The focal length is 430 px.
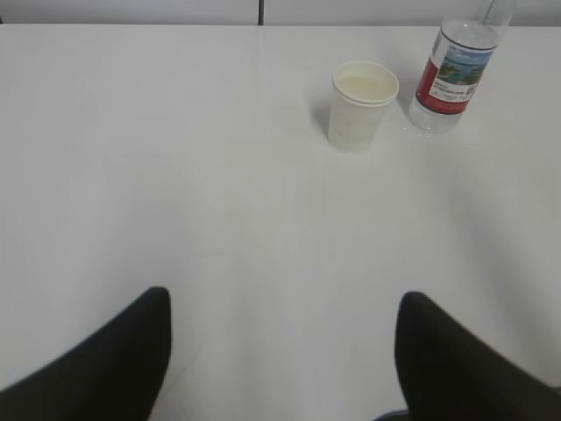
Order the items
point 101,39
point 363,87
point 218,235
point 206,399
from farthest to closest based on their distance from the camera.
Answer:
point 101,39 → point 363,87 → point 218,235 → point 206,399

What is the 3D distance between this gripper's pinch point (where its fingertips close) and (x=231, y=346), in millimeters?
245

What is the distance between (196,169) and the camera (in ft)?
1.545

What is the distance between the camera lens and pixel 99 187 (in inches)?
17.47

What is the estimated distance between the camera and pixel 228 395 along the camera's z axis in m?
0.321

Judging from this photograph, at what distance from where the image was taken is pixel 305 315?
36.7 cm

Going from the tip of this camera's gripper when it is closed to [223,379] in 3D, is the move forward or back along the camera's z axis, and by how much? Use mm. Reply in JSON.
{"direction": "forward", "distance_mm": 208}

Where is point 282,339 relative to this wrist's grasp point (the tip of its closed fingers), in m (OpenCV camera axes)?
(-0.001, 0.085, 0.231)

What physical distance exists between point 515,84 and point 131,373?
68.5 cm

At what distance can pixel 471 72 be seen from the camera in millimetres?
468

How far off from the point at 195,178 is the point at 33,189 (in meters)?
0.159

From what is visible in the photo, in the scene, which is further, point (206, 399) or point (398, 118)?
point (398, 118)

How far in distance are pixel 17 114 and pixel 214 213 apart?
276mm

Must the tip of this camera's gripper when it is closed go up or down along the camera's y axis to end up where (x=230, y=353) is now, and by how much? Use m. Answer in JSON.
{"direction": "down", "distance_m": 0.092}

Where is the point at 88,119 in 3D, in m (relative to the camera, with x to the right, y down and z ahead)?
(-0.226, -0.090, 0.511)

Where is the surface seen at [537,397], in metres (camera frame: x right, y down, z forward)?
(0.043, 0.034, 0.073)

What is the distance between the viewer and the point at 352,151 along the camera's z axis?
1.657 ft

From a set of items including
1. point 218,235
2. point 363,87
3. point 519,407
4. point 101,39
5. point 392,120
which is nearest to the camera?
point 519,407

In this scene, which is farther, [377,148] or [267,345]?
[377,148]

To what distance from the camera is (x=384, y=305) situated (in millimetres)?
378

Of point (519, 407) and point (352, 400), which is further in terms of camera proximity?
point (352, 400)

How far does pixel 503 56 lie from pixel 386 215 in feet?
1.348

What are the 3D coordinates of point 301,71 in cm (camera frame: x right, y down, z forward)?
(2.9, -17.7, 61.3)

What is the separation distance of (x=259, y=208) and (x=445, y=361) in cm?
35.5

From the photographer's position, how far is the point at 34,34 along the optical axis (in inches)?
24.55

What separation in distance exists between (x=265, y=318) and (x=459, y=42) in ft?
1.111

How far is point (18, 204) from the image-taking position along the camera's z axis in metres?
0.422
